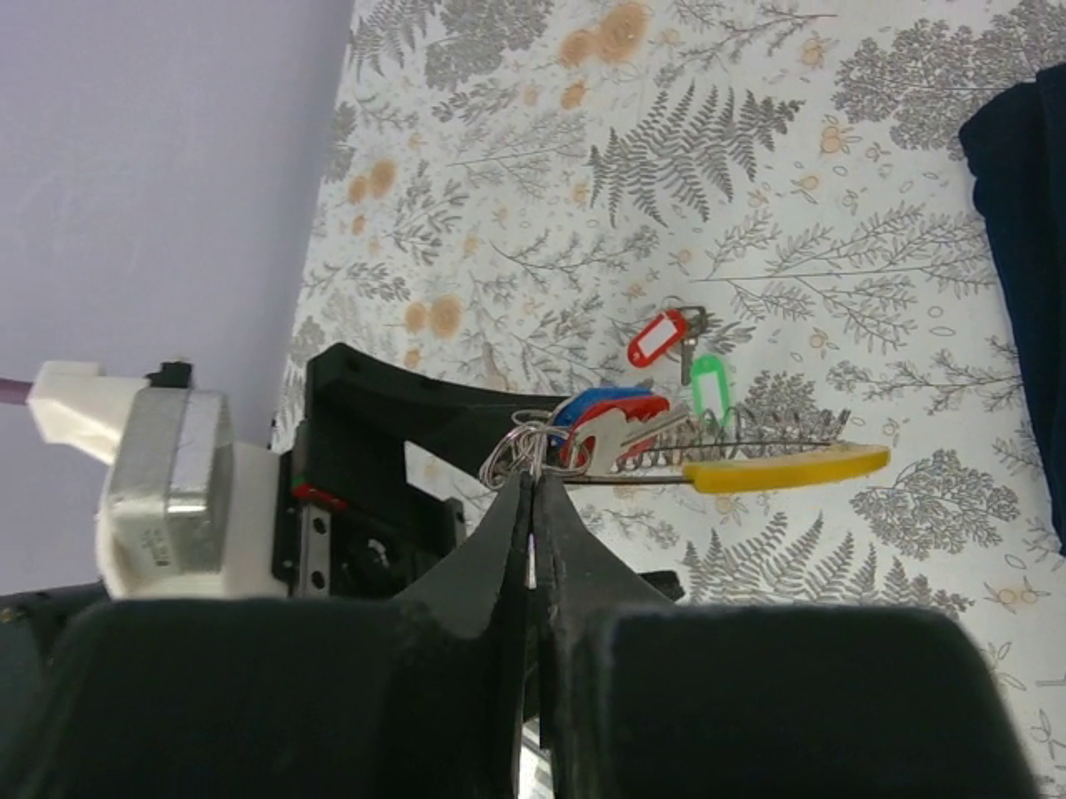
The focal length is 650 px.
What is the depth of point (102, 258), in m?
0.639
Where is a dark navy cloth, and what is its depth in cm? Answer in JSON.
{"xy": [1011, 140], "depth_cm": 31.1}
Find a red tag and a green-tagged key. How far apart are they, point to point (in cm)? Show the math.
Red tag: pixel (668, 328), depth ~ 43.8 cm
Green-tagged key: pixel (708, 370), depth ~ 41.9 cm
Gap in the image plane ~ 3.6 cm
Depth gap = 43.8 - 41.9 = 1.9 cm
Straight-line distance = sqrt(gap in the image plane**2 + depth gap**2) = sqrt(3.6**2 + 1.9**2) = 4.1 cm
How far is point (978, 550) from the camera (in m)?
0.325
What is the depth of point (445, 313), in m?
0.579
